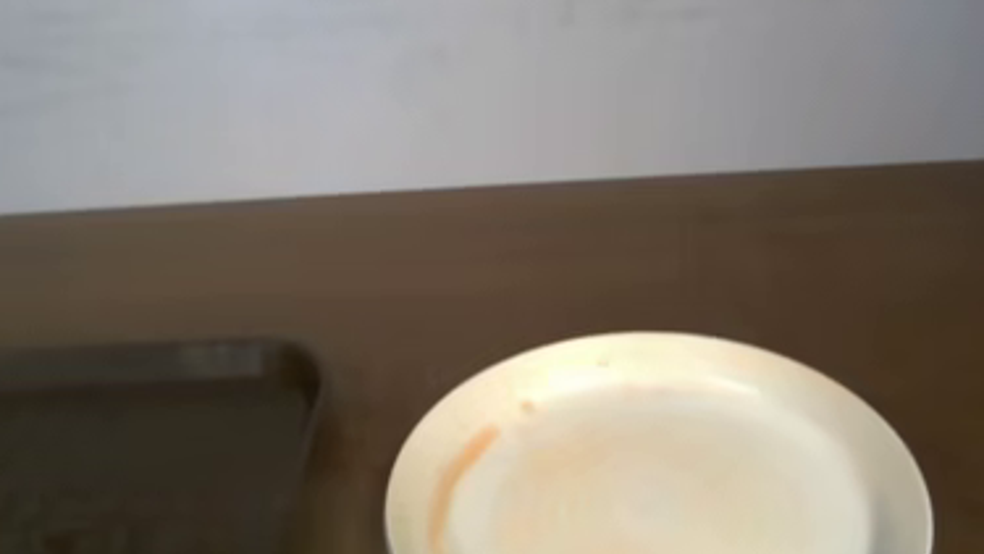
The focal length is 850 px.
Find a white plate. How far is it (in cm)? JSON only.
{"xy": [659, 502], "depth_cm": 32.6}
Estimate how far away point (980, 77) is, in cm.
55.4
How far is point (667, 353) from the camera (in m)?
0.375
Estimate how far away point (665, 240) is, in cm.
52.2
